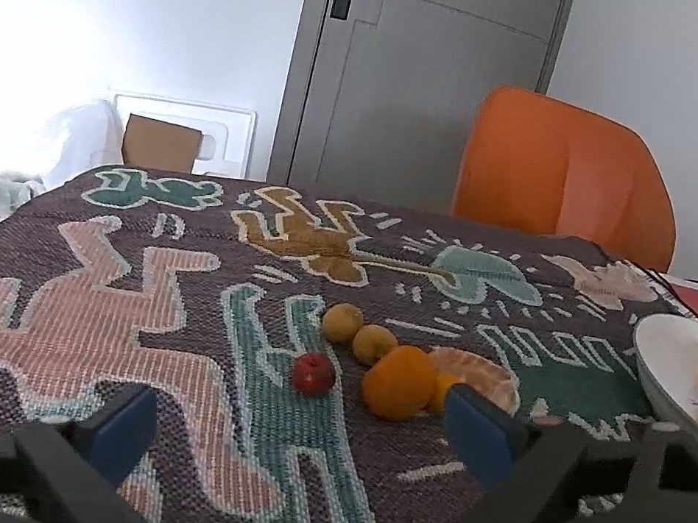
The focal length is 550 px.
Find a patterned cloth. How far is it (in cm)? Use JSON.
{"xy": [193, 290], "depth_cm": 37.4}
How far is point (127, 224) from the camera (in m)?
0.435
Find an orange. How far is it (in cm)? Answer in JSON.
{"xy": [402, 382], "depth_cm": 28.9}
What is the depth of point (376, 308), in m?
0.402
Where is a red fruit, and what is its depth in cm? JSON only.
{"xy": [311, 373], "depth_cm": 29.7}
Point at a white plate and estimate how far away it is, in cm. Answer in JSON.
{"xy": [676, 346], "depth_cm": 40.6}
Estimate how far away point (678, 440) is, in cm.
7.9
